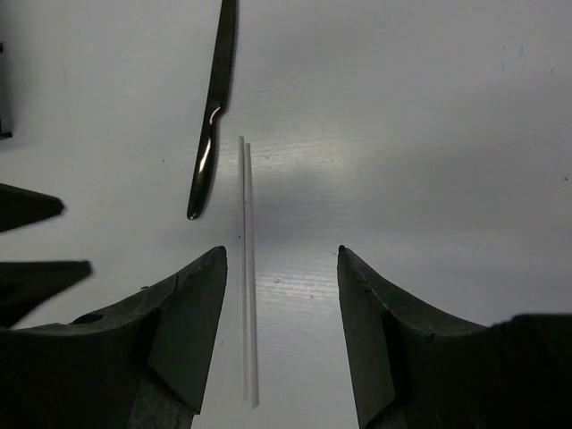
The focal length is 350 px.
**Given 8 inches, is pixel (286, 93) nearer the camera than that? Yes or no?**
No.

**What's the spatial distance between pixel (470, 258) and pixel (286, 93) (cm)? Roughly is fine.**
19 centimetres.

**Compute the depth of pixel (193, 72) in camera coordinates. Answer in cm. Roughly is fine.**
32 centimetres.

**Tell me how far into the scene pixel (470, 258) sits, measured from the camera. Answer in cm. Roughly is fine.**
25 centimetres.

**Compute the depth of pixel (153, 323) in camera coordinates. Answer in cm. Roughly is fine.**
7 centimetres.

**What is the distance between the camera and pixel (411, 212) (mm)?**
258 millimetres.

